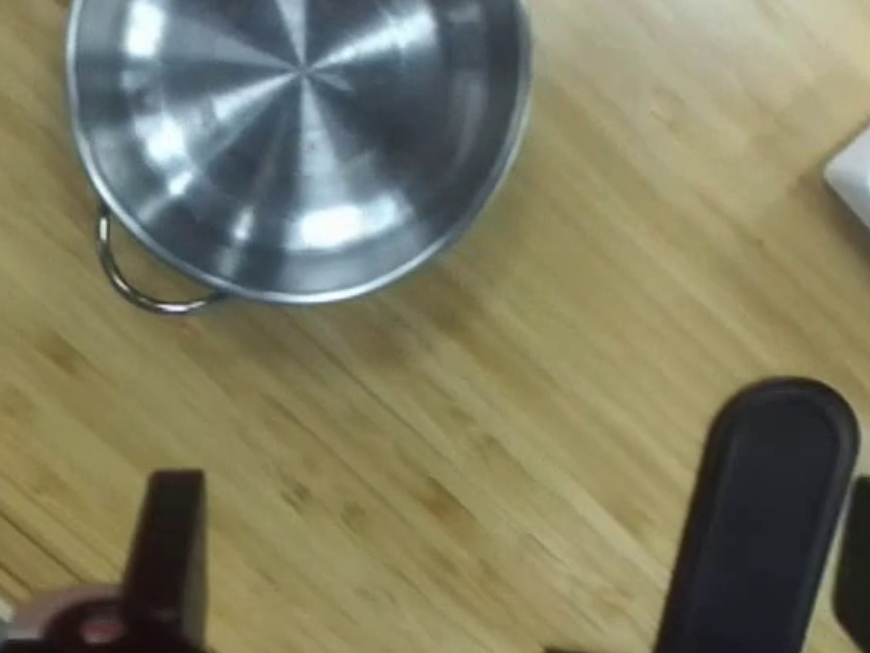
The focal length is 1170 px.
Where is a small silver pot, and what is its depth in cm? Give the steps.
Location: (296, 29)
Edge pixels: (69, 79), (530, 38)
Size in the image = √((530 − 69)² + (79 − 38)²) = 463 px
Physical size ≈ 11.7 cm
Distance = focal length × physical size / size in the image = 1170 × 11.7 / 463 = 29.6 cm
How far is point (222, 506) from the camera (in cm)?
39.5
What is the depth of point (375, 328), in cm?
37.6
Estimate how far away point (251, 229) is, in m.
0.305
